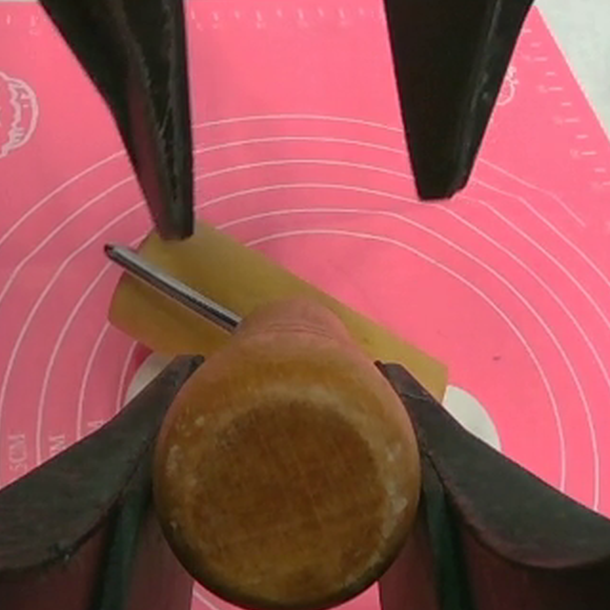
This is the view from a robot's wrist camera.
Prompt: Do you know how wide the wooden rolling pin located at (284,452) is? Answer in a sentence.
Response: A gripper closing on the wooden rolling pin located at (284,452) needs an opening of about 3 cm.

